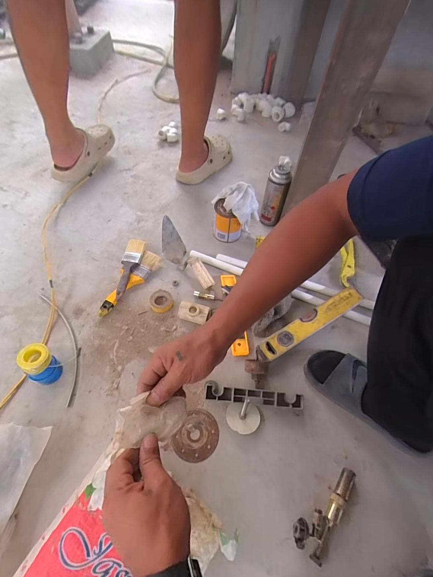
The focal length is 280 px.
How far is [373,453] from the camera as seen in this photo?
0.545 meters

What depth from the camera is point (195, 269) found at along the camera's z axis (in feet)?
2.369

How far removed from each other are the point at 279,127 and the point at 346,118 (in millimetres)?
771

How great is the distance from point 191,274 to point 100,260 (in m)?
0.266

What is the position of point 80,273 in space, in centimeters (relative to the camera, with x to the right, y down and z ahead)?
(-37.0, -4.2, 76.1)

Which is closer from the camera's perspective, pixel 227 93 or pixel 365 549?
pixel 365 549

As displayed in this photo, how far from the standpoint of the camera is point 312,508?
0.491m

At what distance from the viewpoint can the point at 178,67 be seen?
0.821m

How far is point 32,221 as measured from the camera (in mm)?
881

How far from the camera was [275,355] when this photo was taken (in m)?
0.616

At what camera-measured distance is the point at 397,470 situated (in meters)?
0.530

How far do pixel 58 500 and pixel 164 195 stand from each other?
33.10 inches

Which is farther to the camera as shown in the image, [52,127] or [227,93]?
[227,93]

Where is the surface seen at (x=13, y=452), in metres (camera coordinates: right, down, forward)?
(-0.337, 0.272, 0.463)

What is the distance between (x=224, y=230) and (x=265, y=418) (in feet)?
1.631

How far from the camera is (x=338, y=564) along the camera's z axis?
0.458 m

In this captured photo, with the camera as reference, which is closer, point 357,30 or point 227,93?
point 357,30

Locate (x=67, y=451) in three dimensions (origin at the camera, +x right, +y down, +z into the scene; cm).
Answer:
(-27.8, 30.6, 52.2)

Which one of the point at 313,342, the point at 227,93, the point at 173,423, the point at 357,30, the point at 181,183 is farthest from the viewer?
the point at 227,93

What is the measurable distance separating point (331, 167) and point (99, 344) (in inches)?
27.70

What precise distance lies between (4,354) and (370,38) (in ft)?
3.074

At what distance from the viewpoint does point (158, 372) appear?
1.206 feet

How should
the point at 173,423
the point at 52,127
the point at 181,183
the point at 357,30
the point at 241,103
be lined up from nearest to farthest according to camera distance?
the point at 173,423
the point at 357,30
the point at 52,127
the point at 181,183
the point at 241,103
